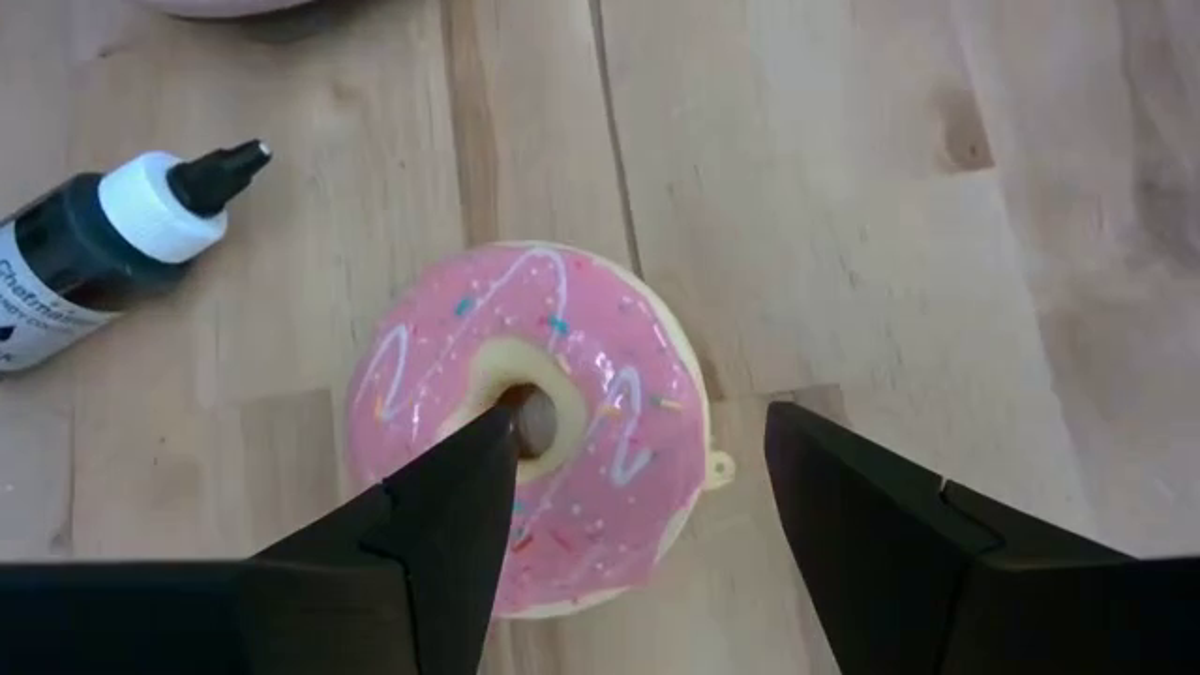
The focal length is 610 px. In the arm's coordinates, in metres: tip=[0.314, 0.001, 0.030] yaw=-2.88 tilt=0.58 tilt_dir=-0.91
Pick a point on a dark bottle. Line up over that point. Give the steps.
Dark bottle: at (104, 254)
Going straight down, the gripper lands at: (667, 436)
Error right in the picture ≈ -0.144 m
Error up in the picture ≈ 0.046 m
Picture right, in the arm's axes = (cos(yaw), sin(yaw)) = (cos(-2.88), sin(-2.88)) = (-0.966, -0.259)
Picture up, in the arm's axes = (-sin(yaw), cos(yaw)) = (0.259, -0.966)
Move = error right · picture right + error up · picture up = -0.144 · (-0.966, -0.259) + 0.046 · (0.259, -0.966) = (0.151, -0.007) m
Target = tip + move = (0.314, 0.001) + (0.151, -0.007) = (0.465, -0.006) m
Distance to move = √(0.151² + (-0.007)²) = 0.151 m
Lined up before the move (within 0.02 m)? 0.151 ≥ 0.02, so no
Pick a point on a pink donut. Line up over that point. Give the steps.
Pink donut: at (535, 426)
Going straight down, the gripper lands at: (667, 436)
Error right in the picture ≈ -0.029 m
Error up in the picture ≈ 0.003 m
Picture right, in the arm's axes = (cos(yaw), sin(yaw)) = (cos(-2.88), sin(-2.88)) = (-0.966, -0.259)
Picture up, in the arm's axes = (-sin(yaw), cos(yaw)) = (0.259, -0.966)
Move = error right · picture right + error up · picture up = -0.029 · (-0.966, -0.259) + 0.003 · (0.259, -0.966) = (0.029, 0.005) m
Target = tip + move = (0.314, 0.001) + (0.029, 0.005) = (0.343, 0.006) m
Distance to move = √(0.029² + 0.005²) = 0.029 m
Lined up before the move (within 0.02 m)? 0.029 ≥ 0.02, so no
